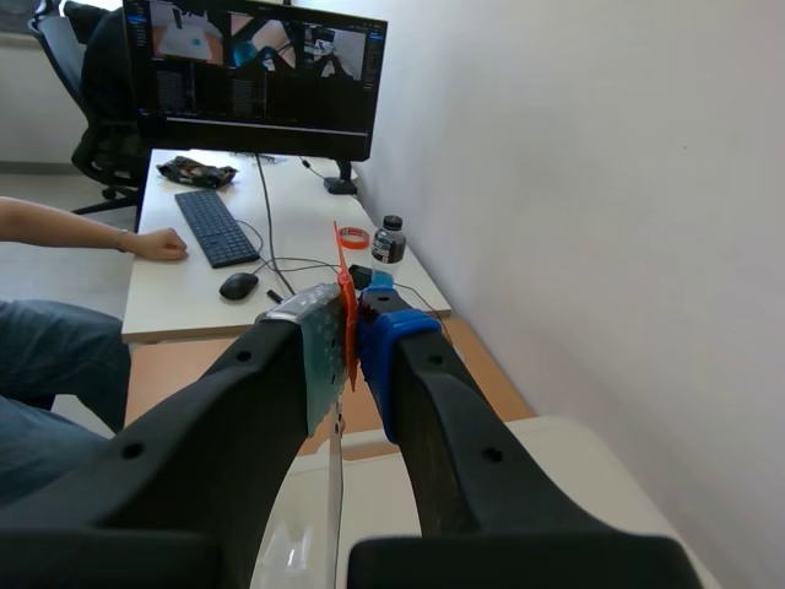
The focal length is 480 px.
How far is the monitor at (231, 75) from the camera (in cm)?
113.7
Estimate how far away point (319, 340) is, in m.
0.111
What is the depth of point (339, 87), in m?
1.254
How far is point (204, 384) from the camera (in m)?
0.078
